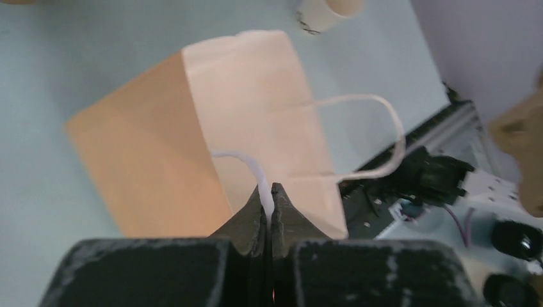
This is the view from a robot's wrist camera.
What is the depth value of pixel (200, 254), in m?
0.033 metres
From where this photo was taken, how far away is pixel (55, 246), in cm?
38.6 centimetres
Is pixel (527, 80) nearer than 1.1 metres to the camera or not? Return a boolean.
true
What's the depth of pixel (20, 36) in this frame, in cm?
37.5 centimetres
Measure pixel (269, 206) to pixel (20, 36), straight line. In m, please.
0.474 metres
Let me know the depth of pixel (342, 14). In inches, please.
18.2 inches
